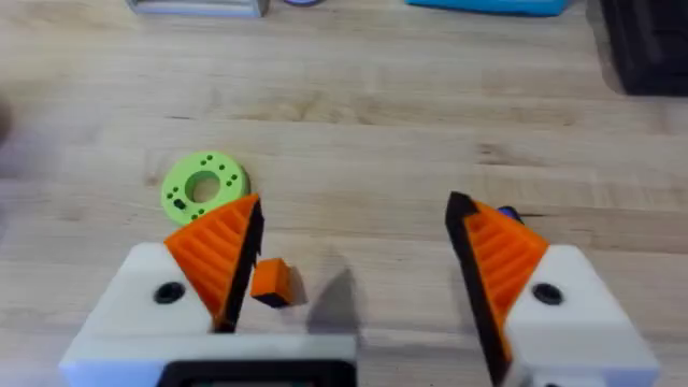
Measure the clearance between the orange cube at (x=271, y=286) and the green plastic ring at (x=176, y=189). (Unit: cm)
9
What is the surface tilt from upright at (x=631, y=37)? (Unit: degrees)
8
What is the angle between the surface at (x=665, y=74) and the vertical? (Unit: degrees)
0
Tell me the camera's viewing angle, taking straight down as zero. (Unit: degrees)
22
